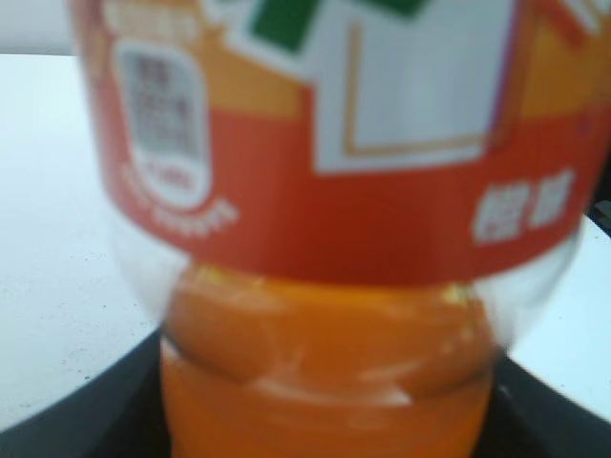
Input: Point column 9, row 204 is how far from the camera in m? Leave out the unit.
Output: 0.23
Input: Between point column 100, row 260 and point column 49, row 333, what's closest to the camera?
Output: point column 49, row 333
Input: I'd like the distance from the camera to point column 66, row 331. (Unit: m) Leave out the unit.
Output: 0.17
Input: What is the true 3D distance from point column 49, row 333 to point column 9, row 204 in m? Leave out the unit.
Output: 0.10
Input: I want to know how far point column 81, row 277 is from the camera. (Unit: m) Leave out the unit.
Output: 0.19
